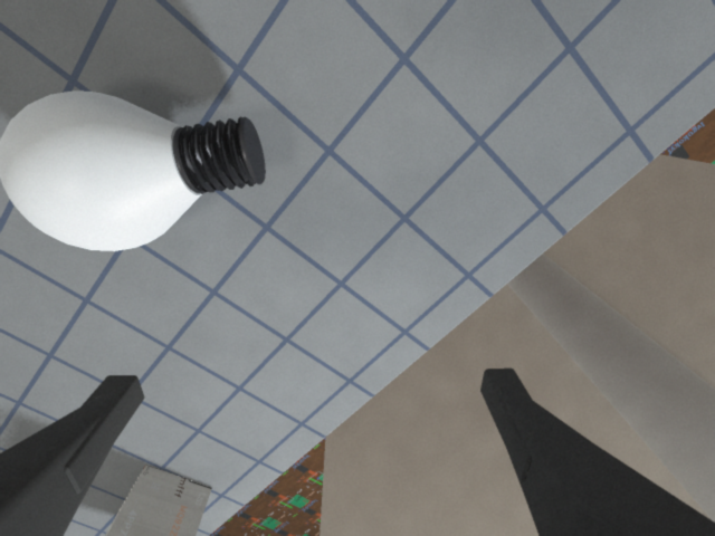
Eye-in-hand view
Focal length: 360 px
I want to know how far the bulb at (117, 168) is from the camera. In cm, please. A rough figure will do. 12 cm
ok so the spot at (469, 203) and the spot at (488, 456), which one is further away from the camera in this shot the spot at (488, 456)
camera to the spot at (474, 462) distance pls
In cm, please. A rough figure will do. 54 cm
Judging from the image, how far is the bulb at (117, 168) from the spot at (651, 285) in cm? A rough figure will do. 61 cm
